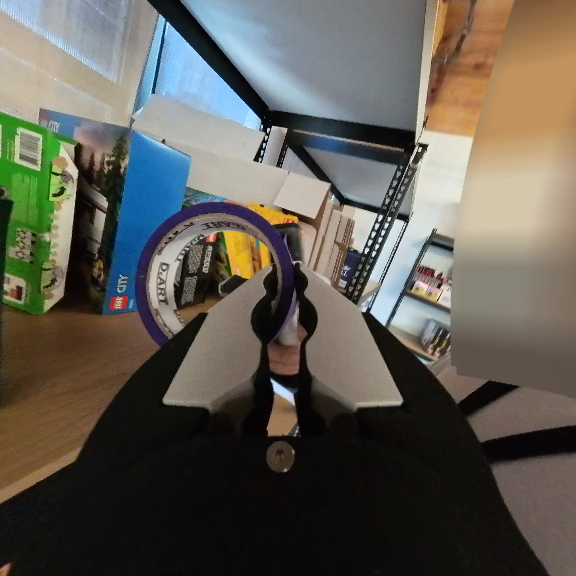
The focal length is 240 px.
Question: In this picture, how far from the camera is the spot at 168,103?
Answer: Around 59.4 centimetres

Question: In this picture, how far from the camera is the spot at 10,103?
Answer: Around 47.1 centimetres

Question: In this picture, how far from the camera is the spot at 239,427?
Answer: Around 7.6 centimetres

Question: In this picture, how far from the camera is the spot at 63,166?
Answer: Around 23.7 centimetres

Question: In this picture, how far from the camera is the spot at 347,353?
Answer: Around 7.8 centimetres

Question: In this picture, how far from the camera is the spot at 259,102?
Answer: Around 93.3 centimetres

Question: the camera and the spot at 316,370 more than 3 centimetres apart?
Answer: Yes

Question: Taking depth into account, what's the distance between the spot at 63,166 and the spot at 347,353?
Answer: Around 32.0 centimetres

